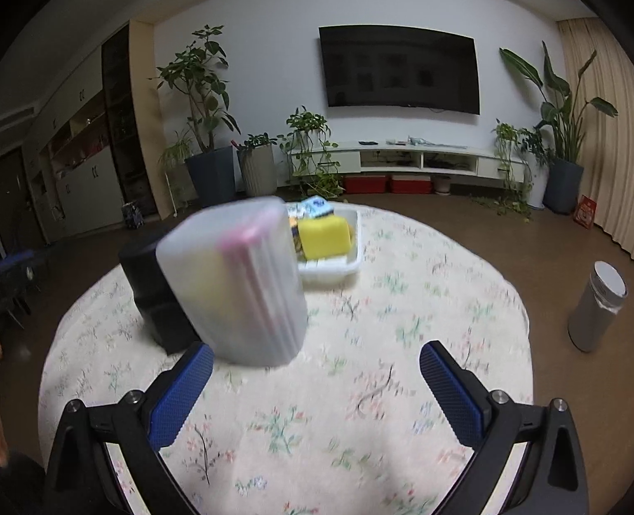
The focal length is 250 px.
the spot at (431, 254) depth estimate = 333 millimeters
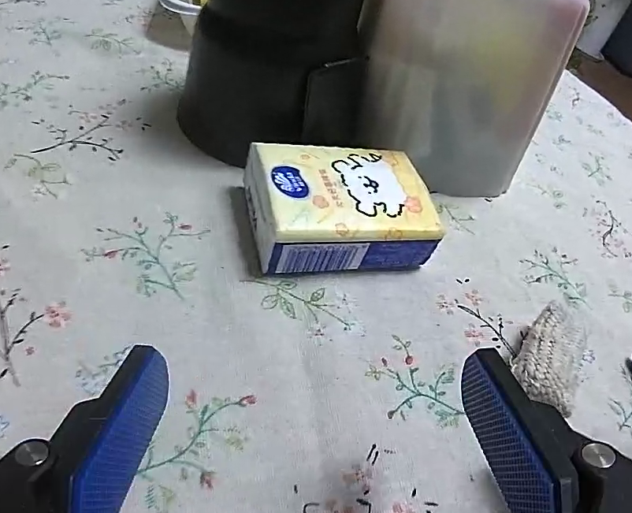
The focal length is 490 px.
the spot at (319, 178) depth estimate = 192 millimeters
